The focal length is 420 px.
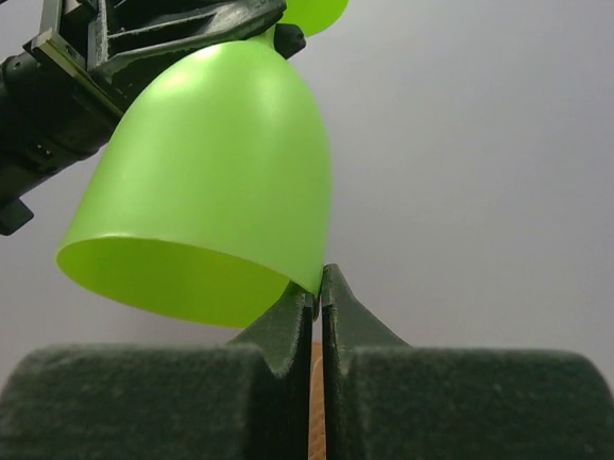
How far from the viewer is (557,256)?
535mm

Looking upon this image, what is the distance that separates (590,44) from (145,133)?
0.580 m

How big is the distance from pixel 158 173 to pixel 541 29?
593mm

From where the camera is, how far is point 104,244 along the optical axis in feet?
0.475

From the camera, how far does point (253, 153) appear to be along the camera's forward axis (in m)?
0.123

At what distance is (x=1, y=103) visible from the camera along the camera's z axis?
8.07 inches

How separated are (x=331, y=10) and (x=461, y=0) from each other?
48.9 centimetres

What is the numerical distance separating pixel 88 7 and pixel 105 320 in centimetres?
51.3

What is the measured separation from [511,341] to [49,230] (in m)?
0.649

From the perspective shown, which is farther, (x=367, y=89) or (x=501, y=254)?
(x=367, y=89)

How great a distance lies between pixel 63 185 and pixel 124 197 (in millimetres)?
539

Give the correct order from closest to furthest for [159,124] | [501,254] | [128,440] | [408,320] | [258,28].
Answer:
[128,440] → [159,124] → [258,28] → [501,254] → [408,320]

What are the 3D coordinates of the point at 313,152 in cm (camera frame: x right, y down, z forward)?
(0.2, -2.6, 14.1)

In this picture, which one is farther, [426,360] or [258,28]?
[258,28]

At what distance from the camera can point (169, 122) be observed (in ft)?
0.407

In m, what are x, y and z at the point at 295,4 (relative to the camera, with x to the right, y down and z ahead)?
(-0.005, -0.112, 0.206)

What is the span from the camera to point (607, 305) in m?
0.499

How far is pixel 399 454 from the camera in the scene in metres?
0.030

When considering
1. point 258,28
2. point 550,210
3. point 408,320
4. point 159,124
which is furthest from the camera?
point 408,320

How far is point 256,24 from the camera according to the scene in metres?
0.174

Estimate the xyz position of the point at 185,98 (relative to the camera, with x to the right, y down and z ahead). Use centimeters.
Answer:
(-3.7, -4.0, 12.9)

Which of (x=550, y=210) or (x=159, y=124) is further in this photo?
(x=550, y=210)

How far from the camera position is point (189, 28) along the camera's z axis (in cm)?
18.6
